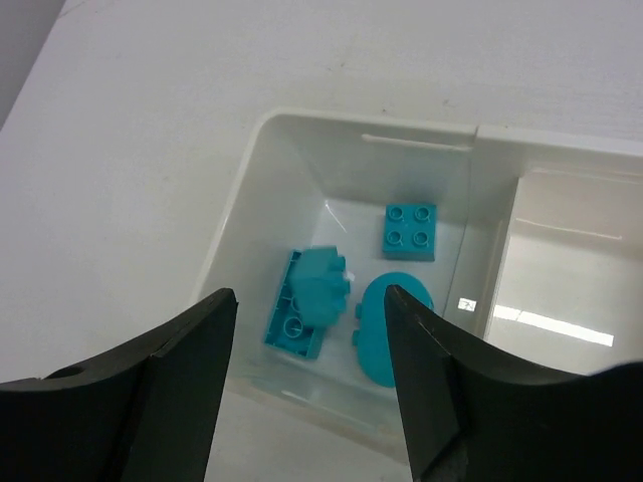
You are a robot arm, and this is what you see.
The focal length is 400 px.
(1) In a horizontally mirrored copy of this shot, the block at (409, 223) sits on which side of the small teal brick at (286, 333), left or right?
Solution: left
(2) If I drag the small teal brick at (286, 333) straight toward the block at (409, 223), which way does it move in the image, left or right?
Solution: right
